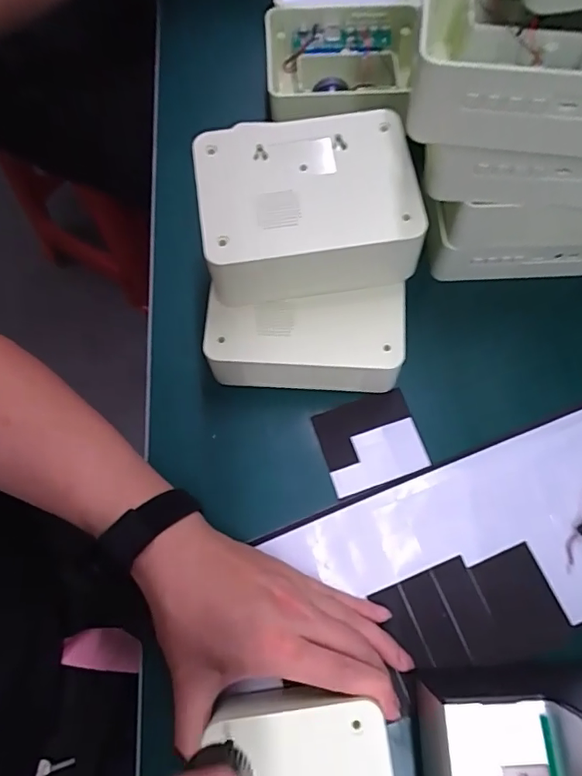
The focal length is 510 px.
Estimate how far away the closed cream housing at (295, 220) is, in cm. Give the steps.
Endpoints: (199, 220), (420, 190)
Physical size: about 15.3 cm
Size in pixels = sqrt((420 - 199)^2 + (220 - 190)^2) = 223 px
Distance = focal length * physical size / size in pixels = 510 * 15.3 / 223 = 35.0 cm
